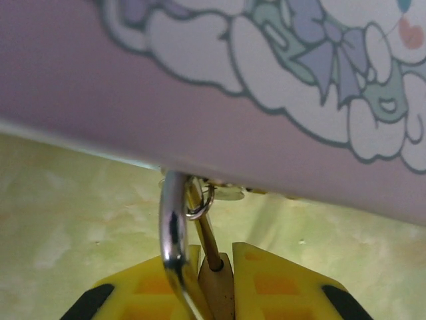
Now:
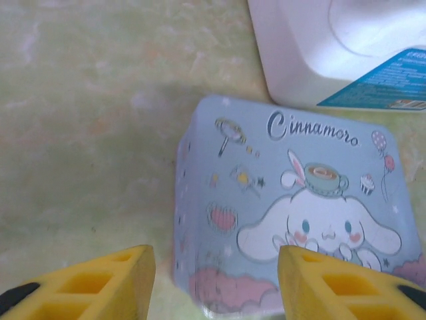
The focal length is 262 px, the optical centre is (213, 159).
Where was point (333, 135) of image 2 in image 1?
out of view
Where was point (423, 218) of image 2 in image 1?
out of view
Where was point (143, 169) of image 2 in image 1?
out of view
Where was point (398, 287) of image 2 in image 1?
on the gripper
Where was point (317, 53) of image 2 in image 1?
out of view
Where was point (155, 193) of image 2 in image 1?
out of view
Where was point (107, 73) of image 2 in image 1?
out of view
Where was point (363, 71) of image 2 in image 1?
out of view
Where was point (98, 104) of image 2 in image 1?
out of view
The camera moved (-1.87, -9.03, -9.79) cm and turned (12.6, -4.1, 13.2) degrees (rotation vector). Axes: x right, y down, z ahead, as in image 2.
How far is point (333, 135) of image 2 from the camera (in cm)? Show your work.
Match in image 1: out of view, so can't triangulate
Estimated depth ≈ 19.6 cm
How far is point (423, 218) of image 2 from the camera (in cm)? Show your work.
Match in image 1: out of view, so can't triangulate
Estimated depth ≈ 31.4 cm
